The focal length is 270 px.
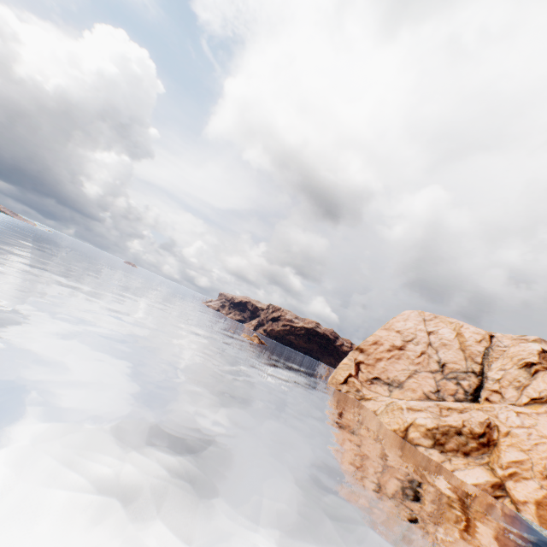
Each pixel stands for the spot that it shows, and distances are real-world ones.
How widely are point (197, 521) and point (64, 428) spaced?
7.12 metres

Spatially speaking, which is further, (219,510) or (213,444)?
(213,444)

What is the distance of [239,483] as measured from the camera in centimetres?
1390

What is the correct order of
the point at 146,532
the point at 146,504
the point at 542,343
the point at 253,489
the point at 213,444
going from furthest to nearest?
the point at 542,343, the point at 213,444, the point at 253,489, the point at 146,504, the point at 146,532

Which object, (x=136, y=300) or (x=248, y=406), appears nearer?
(x=248, y=406)

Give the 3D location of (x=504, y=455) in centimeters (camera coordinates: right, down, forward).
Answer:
(2935, 2306, 3472)

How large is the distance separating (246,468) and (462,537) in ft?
53.5

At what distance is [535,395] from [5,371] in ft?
205

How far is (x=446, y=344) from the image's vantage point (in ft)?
218

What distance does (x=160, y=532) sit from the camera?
941 cm

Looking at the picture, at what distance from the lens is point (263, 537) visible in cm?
1114

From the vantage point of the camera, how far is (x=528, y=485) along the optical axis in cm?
3120

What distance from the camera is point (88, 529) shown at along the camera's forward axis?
8.45 meters

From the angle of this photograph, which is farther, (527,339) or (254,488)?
(527,339)

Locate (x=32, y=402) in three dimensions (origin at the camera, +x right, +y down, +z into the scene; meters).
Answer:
(-11.48, 6.14, 13.05)

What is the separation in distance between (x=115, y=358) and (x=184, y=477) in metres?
13.8

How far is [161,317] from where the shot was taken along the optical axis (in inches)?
2089

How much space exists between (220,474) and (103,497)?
580 centimetres

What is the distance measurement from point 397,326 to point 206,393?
215 feet

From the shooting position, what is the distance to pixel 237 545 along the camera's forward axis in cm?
1021

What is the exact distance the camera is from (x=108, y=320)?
3378 centimetres

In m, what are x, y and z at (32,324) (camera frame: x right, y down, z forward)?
(-19.59, 4.13, 22.19)

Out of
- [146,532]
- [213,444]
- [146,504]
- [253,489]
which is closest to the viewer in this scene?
[146,532]
